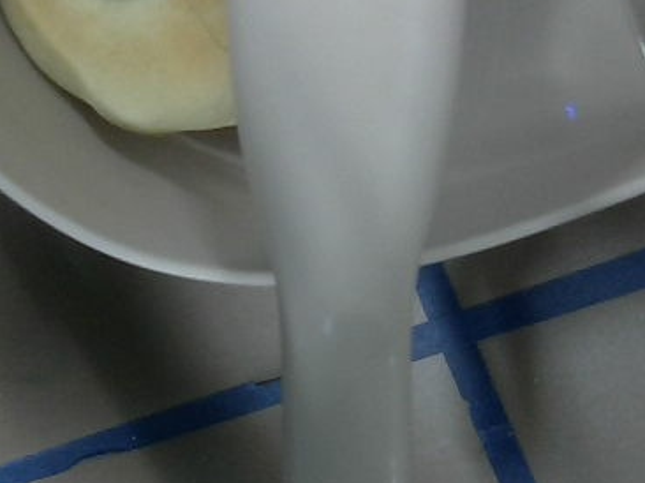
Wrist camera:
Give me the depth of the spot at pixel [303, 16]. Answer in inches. 4.9 inches
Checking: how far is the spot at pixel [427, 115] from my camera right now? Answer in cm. 12.9 centimeters
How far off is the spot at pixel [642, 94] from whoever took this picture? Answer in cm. 19.1 centimeters
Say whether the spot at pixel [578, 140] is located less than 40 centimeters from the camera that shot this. yes
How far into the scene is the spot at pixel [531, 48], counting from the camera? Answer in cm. 19.6 centimeters
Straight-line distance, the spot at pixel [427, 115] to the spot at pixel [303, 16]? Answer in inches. 0.9 inches
